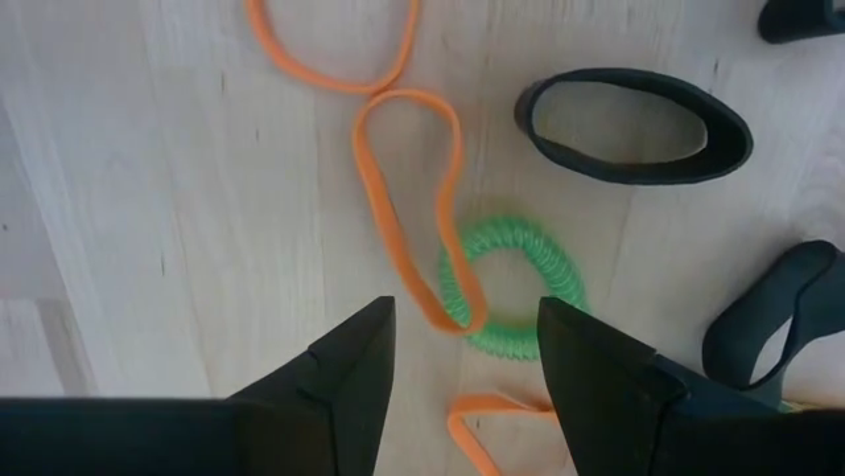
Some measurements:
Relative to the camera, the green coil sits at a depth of 14 centimetres.
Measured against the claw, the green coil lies right.
